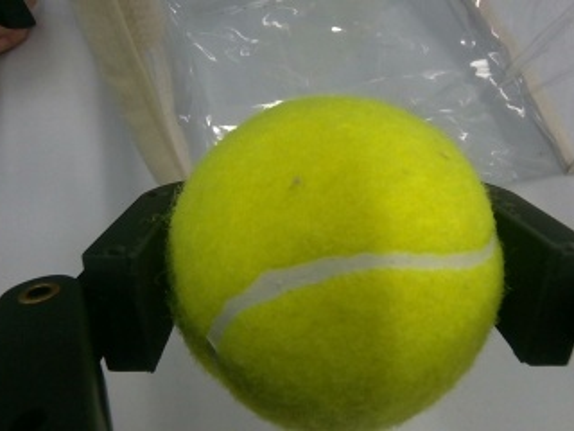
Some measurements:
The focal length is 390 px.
In this photo, of the ball seen at (334, 263) and the box wall seen at (347, 54), the one closer to the camera is the ball.
In camera coordinates, the surface at (307, 85) has a depth of 28.2 cm.
The z-distance from the camera to the surface at (494, 378) is 21.1 cm.
The surface at (237, 79) appears at a camera distance of 28.8 cm.
